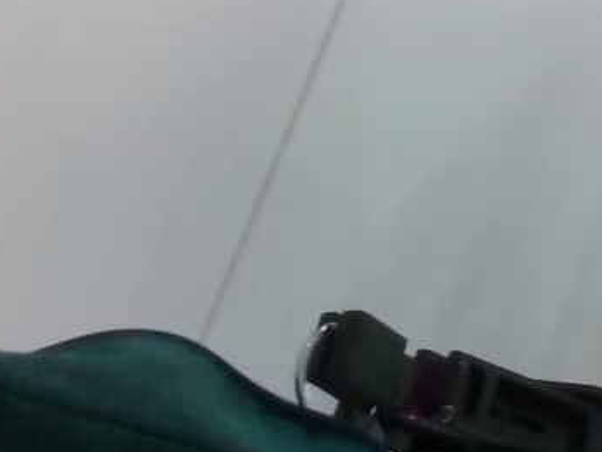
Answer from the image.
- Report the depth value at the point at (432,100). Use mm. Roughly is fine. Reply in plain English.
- From the lens, the point at (432,100) is about 841mm away.
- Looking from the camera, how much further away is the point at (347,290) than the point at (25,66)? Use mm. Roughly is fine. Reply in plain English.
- The depth of the point at (347,290) exceeds that of the point at (25,66) by 276mm.
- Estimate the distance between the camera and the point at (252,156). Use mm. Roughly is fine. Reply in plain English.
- Seen from the camera, the point at (252,156) lies at a depth of 679mm.
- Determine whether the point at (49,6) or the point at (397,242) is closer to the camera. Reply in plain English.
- Comparing the point at (49,6) with the point at (397,242), the nearer to the camera is the point at (49,6).
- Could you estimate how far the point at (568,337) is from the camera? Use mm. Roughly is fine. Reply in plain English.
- The z-distance from the camera to the point at (568,337) is 1232mm.
